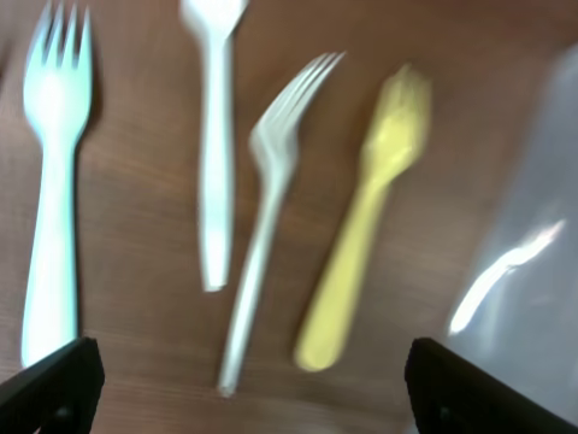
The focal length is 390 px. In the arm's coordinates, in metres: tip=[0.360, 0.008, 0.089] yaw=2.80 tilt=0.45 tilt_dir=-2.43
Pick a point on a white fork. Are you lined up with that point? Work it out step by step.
White fork: at (275, 133)
Where the gripper would land: (209, 275)
Gap right in the picture ≈ 0.032 m
Gap up in the picture ≈ 0.069 m
Picture right, in the arm's axes = (cos(yaw), sin(yaw)) = (cos(2.80), sin(2.80)) = (-0.942, 0.335)
Picture up, in the arm's axes = (-sin(yaw), cos(yaw)) = (-0.335, -0.942)
Move = gap right * picture right + gap up * picture up = 0.032 * (-0.942, 0.335) + 0.069 * (-0.335, -0.942) = (-0.053, -0.054) m
New position = tip + move = (0.360, 0.008) + (-0.053, -0.054) = (0.307, -0.046) m
Distance to move = sqrt((-0.053)^2 + (-0.054)^2) = 0.076 m
Lined up (within 0.02 m)? 0.076 >= 0.02, so no
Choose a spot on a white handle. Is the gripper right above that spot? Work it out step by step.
White handle: at (216, 163)
Where the gripper would land: (209, 275)
Gap right in the picture ≈ 0.003 m
Gap up in the picture ≈ 0.053 m
Picture right, in the arm's axes = (cos(yaw), sin(yaw)) = (cos(2.80), sin(2.80)) = (-0.942, 0.335)
Picture up, in the arm's axes = (-sin(yaw), cos(yaw)) = (-0.335, -0.942)
Move = gap right * picture right + gap up * picture up = 0.003 * (-0.942, 0.335) + 0.053 * (-0.335, -0.942) = (-0.021, -0.049) m
New position = tip + move = (0.360, 0.008) + (-0.021, -0.049) = (0.339, -0.041) m
Distance to move = sqrt((-0.021)^2 + (-0.049)^2) = 0.053 m
Lined up (within 0.02 m)? 0.053 >= 0.02, so no
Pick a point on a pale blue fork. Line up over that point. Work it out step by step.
Pale blue fork: at (58, 74)
Where the gripper would land: (209, 275)
Gap right in the picture ≈ -0.063 m
Gap up in the picture ≈ 0.088 m
Picture right, in the arm's axes = (cos(yaw), sin(yaw)) = (cos(2.80), sin(2.80)) = (-0.942, 0.335)
Picture up, in the arm's axes = (-sin(yaw), cos(yaw)) = (-0.335, -0.942)
Move = gap right * picture right + gap up * picture up = -0.063 * (-0.942, 0.335) + 0.088 * (-0.335, -0.942) = (0.030, -0.104) m
New position = tip + move = (0.360, 0.008) + (0.030, -0.104) = (0.390, -0.096) m
Distance to move = sqrt(0.030^2 + (-0.104)^2) = 0.108 m
Lined up already (within 0.02 m)? 0.108 >= 0.02, so no
